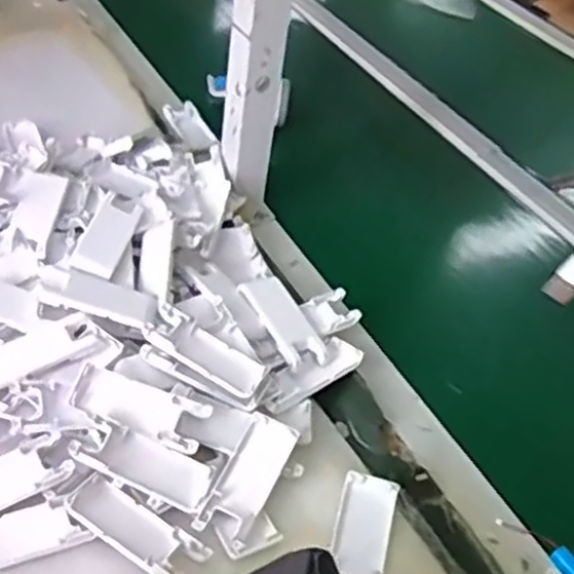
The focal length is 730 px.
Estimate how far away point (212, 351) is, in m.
0.596
